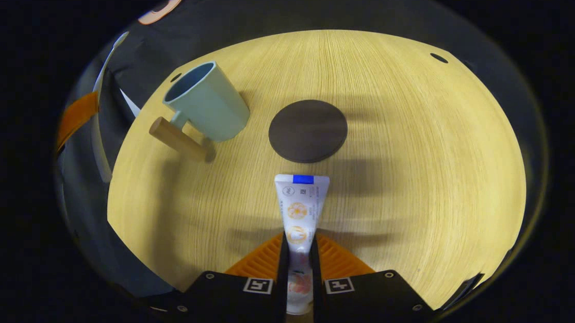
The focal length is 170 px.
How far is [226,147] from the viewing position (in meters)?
0.209

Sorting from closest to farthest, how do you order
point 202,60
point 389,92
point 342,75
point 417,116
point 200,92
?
point 200,92
point 417,116
point 389,92
point 342,75
point 202,60

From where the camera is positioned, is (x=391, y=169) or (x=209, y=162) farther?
(x=209, y=162)

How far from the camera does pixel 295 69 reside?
249 mm

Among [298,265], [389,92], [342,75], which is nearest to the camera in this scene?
[298,265]

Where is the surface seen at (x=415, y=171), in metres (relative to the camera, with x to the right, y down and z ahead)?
(0.135, 0.011, 0.136)

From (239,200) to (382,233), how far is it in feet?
0.505

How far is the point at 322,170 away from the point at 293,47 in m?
0.336

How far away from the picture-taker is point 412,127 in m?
0.155

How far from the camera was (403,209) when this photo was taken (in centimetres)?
12.5

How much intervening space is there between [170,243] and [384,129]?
1.127 feet

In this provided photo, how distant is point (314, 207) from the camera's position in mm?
118

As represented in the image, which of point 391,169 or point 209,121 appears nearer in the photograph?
point 391,169

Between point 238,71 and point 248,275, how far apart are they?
378 millimetres

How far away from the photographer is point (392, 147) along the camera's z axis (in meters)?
0.153

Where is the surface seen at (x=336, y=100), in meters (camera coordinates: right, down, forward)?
(0.064, -0.093, 0.198)

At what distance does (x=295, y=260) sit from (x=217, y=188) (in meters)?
0.131

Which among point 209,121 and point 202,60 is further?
point 202,60

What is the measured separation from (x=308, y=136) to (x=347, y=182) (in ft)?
0.234

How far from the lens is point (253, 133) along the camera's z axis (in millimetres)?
206

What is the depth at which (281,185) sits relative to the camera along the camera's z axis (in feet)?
0.406

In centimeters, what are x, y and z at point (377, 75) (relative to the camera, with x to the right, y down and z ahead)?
(14.1, -15.8, 20.2)

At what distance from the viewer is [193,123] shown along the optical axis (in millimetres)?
167
